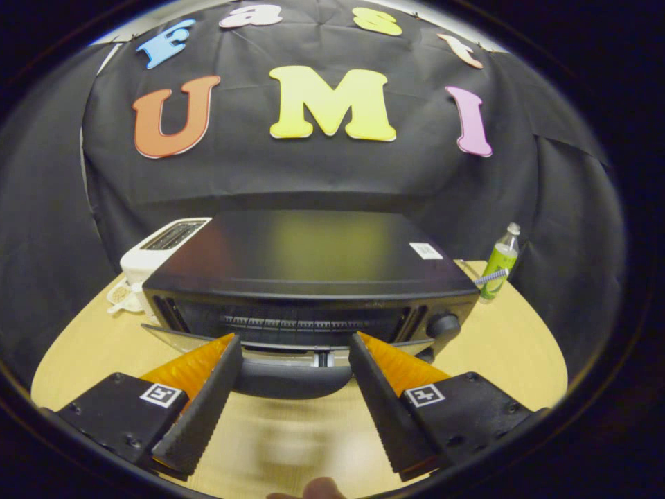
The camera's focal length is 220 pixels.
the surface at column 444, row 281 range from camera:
188 mm
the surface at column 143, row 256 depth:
247 mm
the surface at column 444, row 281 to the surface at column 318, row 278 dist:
117 mm
